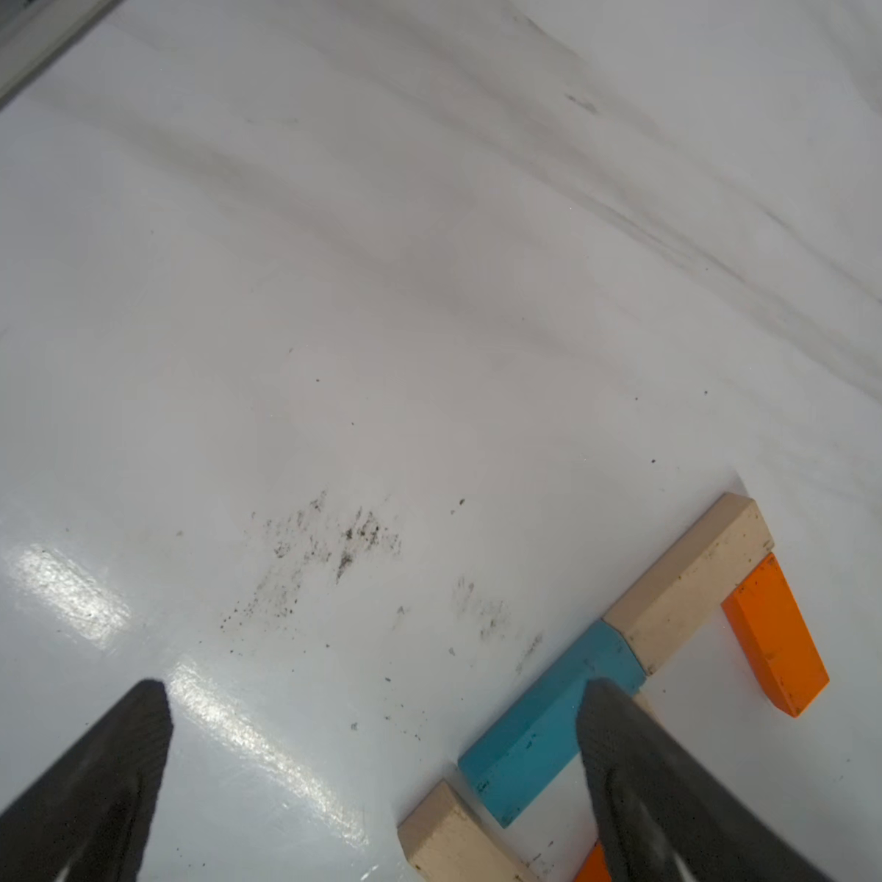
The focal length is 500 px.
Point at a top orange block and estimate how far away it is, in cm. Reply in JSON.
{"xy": [762, 611], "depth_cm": 24.2}
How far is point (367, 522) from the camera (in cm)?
19.6
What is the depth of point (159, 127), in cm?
16.0
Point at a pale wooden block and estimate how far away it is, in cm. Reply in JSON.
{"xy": [684, 586], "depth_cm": 22.6}
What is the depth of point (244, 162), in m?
0.168
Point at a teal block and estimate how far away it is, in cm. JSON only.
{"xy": [522, 751], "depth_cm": 21.1}
